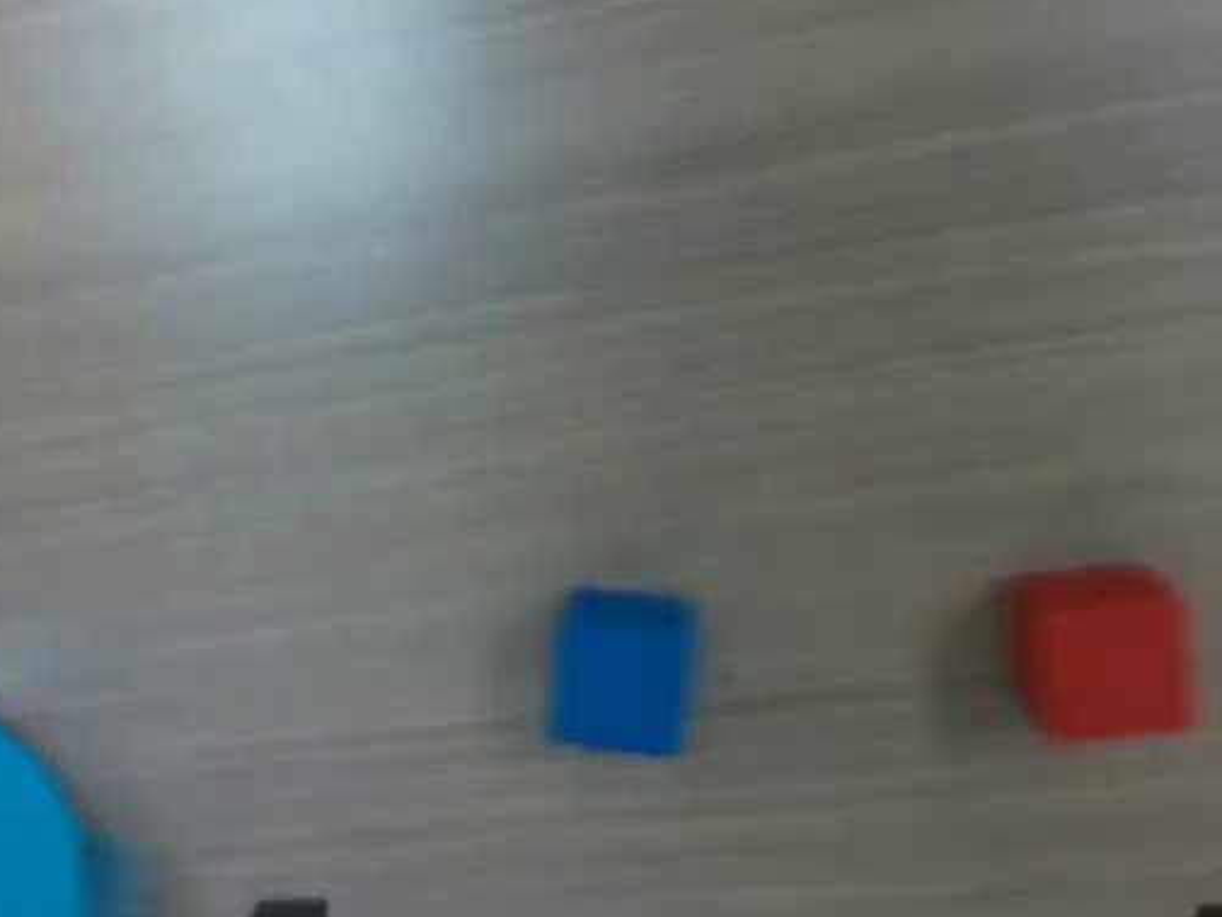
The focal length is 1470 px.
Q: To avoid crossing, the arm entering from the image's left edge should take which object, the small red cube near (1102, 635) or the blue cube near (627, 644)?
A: the blue cube
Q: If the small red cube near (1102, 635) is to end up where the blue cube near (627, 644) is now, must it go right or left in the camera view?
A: left
